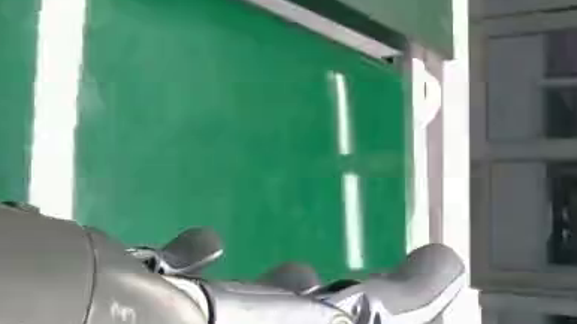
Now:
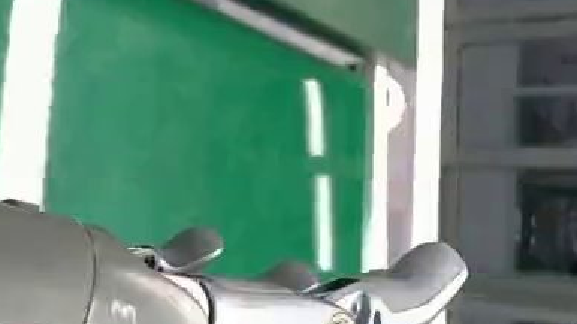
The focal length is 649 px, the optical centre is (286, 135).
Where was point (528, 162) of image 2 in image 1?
[557, 154]
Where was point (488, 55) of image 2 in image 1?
[512, 48]
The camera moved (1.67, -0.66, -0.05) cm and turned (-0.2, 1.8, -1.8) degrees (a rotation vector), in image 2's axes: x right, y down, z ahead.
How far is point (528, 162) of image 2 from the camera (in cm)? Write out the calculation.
Match in image 1: (557, 154)
Lens distortion: small
With the camera's turn undone = (557, 154) rotated by (0.2, -1.8, 1.8) degrees = (533, 160)
Shift in x = 533 - 528 = 5 px, too small to triangulate
Estimated depth ~ 255.5 cm
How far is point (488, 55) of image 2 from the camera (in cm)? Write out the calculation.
Match in image 1: (512, 48)
Lens distortion: small
With the camera's turn undone = (512, 48) rotated by (0.2, -1.8, 1.8) degrees = (492, 53)
Shift in x = 492 - 488 = 4 px, too small to triangulate
Estimated depth ~ 268.8 cm
